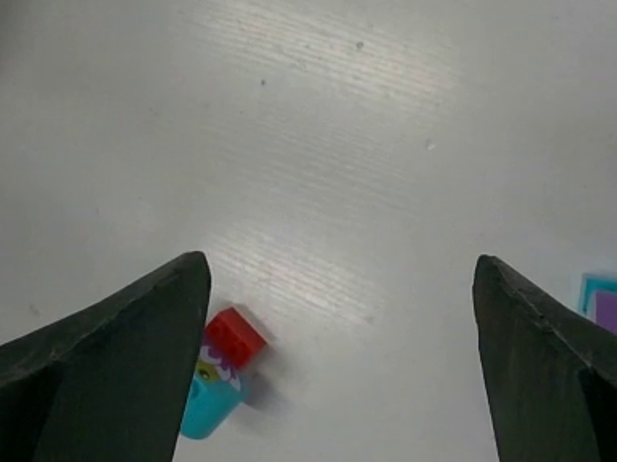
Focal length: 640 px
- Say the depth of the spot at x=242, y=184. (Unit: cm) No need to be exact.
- 39 centimetres
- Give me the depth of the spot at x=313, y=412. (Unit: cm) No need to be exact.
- 39 centimetres
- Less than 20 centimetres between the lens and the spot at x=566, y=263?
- no
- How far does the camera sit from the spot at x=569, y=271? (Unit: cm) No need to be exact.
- 33 centimetres
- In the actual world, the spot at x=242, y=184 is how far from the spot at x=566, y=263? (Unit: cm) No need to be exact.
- 19 centimetres
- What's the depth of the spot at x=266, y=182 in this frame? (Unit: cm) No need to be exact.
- 39 centimetres
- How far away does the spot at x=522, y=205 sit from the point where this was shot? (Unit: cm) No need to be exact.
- 34 centimetres
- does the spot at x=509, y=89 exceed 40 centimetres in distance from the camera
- no
